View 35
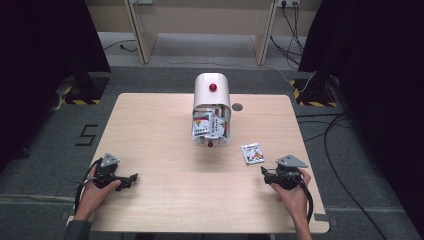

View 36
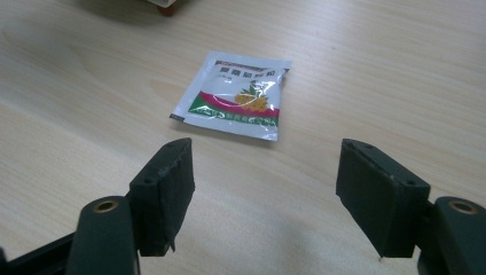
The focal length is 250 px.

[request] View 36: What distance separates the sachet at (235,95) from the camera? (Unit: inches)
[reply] 7 inches
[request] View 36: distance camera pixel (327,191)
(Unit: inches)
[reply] 6 inches
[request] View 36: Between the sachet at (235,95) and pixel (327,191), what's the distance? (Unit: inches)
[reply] 3 inches
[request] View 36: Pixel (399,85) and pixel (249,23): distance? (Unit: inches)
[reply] 6 inches
